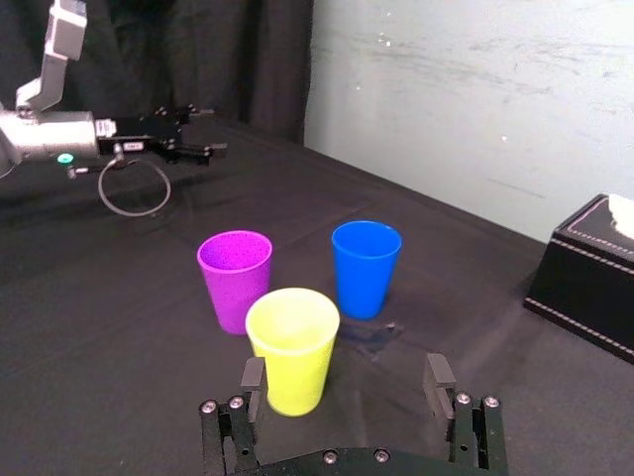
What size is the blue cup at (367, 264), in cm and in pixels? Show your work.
True span ≈ 9.7 cm
Edges: (367, 221), (367, 318)
Span in the image = 318 - 221 = 97 px
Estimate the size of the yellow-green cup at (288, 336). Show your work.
True span ≈ 9.4 cm
Edges: (271, 407), (300, 288)
Span in the image = sqrt((300 - 271)^2 + (407 - 288)^2) = 122 px
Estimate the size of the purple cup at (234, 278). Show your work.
True span ≈ 9.6 cm
Edges: (234, 230), (234, 333)
Span in the image = 333 - 230 = 103 px
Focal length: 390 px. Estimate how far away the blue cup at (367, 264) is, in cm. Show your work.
Depth = focal length * true span / span in the image = 390 * 9.7 / 97 = 39.0 cm
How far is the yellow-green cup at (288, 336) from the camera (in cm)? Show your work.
Depth = focal length * true span / span in the image = 390 * 9.4 / 122 = 30.0 cm
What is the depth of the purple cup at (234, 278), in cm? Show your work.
Depth = focal length * true span / span in the image = 390 * 9.6 / 103 = 36.3 cm
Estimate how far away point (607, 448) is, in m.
0.284
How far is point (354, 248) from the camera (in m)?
0.404
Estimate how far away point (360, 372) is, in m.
0.335
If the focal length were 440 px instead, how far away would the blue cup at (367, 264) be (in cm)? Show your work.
Depth = focal length * true span / span in the image = 440 * 9.7 / 97 = 44.0 cm
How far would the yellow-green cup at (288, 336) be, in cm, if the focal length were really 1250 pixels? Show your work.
Depth = focal length * true span / span in the image = 1250 * 9.4 / 122 = 96.3 cm
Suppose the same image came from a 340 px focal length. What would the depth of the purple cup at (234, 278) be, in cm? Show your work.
Depth = focal length * true span / span in the image = 340 * 9.6 / 103 = 31.7 cm
